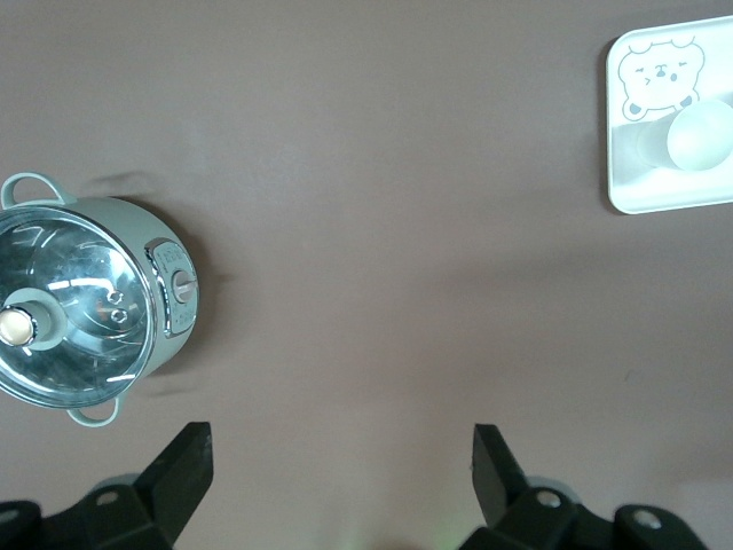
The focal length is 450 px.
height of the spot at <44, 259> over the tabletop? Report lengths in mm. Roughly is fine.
Its height is 81 millimetres.
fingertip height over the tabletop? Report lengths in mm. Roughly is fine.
The drop is 458 millimetres.
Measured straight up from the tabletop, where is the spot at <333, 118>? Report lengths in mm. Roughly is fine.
It's 0 millimetres up.
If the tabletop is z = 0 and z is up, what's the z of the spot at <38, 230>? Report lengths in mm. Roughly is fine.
Its height is 106 millimetres.
